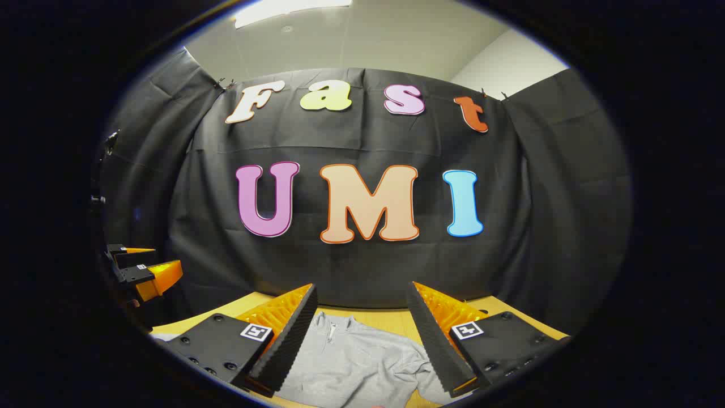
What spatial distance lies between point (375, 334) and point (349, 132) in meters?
0.814

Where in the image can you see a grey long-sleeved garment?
(351, 362)

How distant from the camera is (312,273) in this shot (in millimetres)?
637

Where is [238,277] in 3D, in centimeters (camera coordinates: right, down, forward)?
(-52.1, 32.5, 57.5)

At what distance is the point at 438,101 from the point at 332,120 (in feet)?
1.851

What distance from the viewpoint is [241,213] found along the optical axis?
1.929 ft

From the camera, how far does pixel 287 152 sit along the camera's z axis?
2.100 feet

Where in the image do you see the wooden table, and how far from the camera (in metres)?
(391,320), 0.528 metres

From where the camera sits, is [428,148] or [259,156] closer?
[259,156]

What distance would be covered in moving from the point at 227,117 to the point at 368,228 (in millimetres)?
841

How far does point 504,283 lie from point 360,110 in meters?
1.117

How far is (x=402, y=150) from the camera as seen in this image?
0.684 m

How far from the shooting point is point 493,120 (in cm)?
72.9

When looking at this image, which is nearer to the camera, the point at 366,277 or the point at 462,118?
the point at 366,277

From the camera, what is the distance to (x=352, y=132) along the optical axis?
2.197 feet

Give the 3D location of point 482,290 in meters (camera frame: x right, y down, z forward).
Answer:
(0.528, 0.412, 0.595)

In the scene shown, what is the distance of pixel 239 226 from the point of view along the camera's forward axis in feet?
1.962

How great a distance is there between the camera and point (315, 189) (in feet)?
2.111
